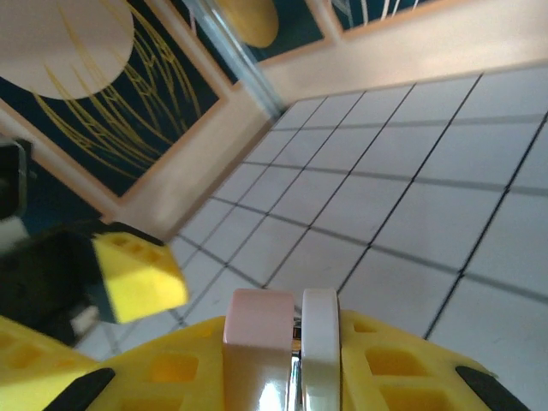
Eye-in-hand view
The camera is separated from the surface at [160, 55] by 672 millimetres.
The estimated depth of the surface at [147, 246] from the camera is 197 millimetres.
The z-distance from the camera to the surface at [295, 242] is 446 millimetres.
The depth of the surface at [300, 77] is 708 millimetres.
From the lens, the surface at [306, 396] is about 70 millimetres away.
